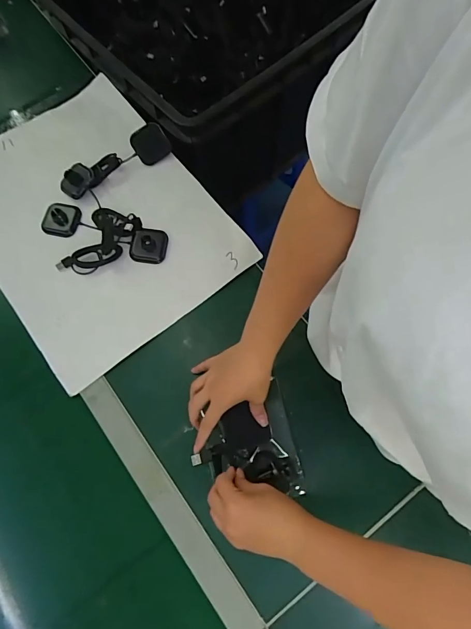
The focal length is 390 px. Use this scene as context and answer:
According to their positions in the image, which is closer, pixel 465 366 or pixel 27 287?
pixel 465 366

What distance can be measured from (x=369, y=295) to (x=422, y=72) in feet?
0.408

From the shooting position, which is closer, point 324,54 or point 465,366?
point 465,366

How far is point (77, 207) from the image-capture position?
0.677m

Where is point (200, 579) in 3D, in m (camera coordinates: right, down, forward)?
(-0.046, 0.344, 0.510)

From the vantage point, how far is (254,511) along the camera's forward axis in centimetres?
42.1

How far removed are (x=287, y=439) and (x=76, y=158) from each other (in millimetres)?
613

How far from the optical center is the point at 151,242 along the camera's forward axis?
2.111 ft

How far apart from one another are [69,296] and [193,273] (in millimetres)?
206

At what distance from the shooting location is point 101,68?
75.1cm

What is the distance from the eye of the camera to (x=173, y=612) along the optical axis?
0.508m

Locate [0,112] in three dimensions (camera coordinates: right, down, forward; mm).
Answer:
(-497, -427, 829)

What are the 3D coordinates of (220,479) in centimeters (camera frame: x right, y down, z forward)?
(-1.8, 19.9, 47.3)

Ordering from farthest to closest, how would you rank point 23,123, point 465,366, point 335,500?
point 23,123
point 335,500
point 465,366

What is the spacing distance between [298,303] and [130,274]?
33.5 centimetres

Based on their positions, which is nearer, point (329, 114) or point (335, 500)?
point (329, 114)

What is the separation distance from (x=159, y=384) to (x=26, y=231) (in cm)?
35.5

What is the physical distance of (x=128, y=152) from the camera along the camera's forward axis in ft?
2.297

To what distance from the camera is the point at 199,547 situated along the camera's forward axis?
20.56 inches

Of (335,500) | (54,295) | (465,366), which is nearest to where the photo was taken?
(465,366)

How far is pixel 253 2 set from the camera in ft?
2.630

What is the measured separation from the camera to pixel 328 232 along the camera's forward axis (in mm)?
382

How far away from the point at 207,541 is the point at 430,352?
1.470 feet
